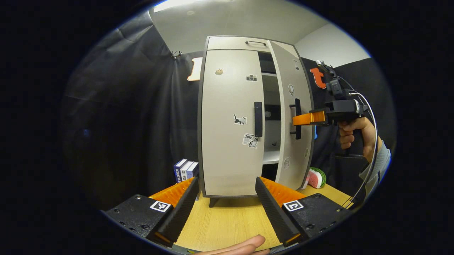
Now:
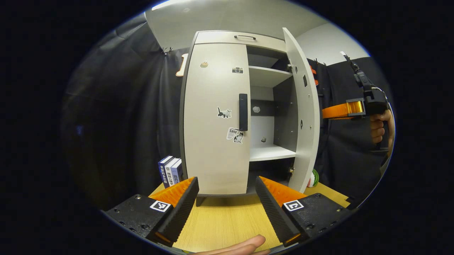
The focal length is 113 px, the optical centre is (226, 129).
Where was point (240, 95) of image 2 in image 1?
[255, 103]
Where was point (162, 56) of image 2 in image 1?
[172, 60]
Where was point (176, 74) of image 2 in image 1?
[188, 79]
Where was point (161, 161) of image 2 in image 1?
[176, 165]
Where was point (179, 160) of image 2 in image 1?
[194, 163]
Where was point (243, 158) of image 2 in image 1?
[257, 161]
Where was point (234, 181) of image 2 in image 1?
[247, 183]
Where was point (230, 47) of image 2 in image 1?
[242, 54]
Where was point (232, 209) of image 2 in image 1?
[243, 209]
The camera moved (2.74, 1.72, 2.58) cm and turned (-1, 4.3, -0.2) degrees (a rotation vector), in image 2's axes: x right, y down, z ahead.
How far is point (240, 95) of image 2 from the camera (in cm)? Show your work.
Same point in image 1: (255, 103)
Lens distortion: too large to triangulate
Estimated depth ≈ 35.8 cm
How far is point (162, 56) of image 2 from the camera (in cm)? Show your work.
Same point in image 1: (172, 60)
Lens distortion: too large to triangulate
Estimated depth ≈ 69.9 cm
